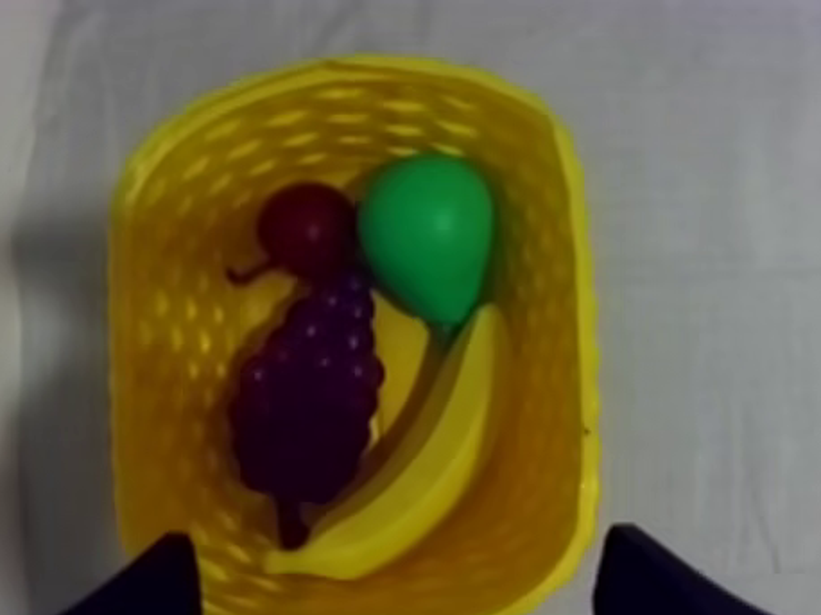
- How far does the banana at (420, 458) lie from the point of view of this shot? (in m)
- 0.311 metres
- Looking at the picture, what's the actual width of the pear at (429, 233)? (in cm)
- 6.1 centimetres
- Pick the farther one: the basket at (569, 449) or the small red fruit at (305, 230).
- The small red fruit
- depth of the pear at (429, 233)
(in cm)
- 29.7 centimetres
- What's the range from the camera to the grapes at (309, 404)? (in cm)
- 31.6 centimetres
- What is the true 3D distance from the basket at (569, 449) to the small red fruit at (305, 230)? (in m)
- 0.152 metres
